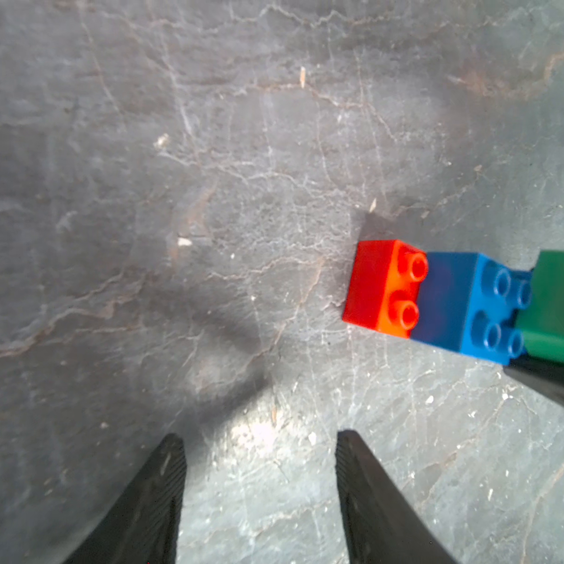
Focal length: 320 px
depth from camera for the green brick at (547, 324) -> 4.1 inches.
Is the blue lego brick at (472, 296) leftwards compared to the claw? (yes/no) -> No.
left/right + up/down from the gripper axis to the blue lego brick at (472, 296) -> 2.7 inches to the right, then 1.4 inches up.
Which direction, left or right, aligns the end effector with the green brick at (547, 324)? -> Right.
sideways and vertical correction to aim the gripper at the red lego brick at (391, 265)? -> 1.9 inches to the right, then 1.6 inches up.
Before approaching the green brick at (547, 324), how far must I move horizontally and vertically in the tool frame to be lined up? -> 3.8 inches to the right, then 1.1 inches up.
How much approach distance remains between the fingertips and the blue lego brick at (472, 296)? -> 1.0 inches.
